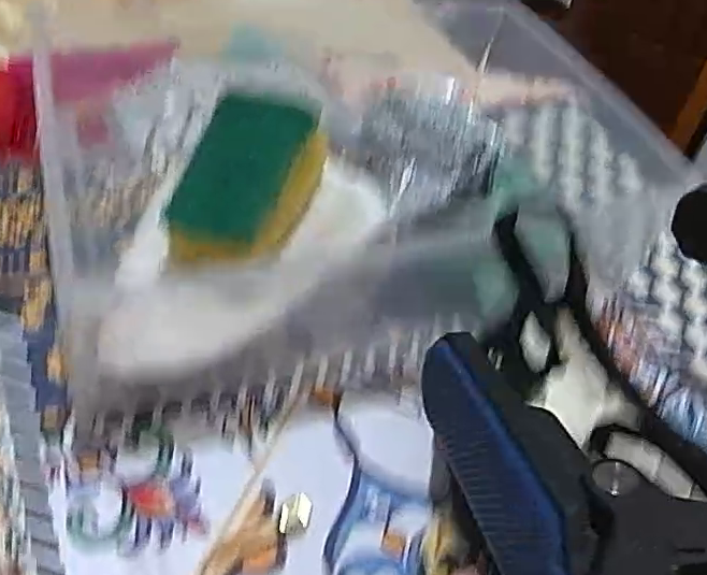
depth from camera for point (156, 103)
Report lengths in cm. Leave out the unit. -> 29
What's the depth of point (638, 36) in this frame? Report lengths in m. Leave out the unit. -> 2.06
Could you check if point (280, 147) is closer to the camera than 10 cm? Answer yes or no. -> No.
